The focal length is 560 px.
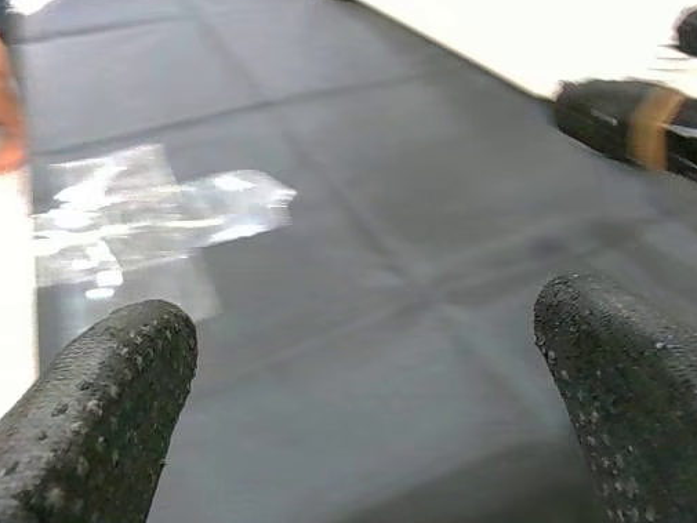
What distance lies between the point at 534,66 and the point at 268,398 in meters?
0.276

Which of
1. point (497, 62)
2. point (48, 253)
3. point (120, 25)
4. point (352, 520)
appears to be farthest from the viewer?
point (120, 25)

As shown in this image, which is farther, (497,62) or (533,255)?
(497,62)

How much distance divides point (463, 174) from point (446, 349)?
11.8cm

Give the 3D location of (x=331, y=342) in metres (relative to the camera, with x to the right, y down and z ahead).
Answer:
(-0.006, 0.030, 0.208)

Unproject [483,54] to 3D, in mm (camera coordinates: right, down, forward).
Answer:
(93, -142, 388)

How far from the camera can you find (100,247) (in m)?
0.235

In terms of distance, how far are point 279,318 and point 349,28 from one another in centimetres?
31.0

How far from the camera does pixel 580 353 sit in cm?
8.7

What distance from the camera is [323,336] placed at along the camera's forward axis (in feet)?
0.690

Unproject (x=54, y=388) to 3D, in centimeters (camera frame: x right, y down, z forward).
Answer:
(-3.5, 1.5, 6.6)

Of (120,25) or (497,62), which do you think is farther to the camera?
(120,25)

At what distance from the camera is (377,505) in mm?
168

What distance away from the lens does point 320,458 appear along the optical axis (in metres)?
0.176

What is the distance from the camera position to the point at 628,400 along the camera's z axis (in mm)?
74

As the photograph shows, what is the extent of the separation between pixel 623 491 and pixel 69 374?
75mm

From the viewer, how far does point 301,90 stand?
0.361 meters

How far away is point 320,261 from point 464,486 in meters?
0.107

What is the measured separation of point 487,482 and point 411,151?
0.186m

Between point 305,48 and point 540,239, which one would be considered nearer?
point 540,239

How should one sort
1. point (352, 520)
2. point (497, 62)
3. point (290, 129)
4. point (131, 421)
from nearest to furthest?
point (131, 421) → point (352, 520) → point (290, 129) → point (497, 62)

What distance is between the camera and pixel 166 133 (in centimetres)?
31.4

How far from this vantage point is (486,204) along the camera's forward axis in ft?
0.900
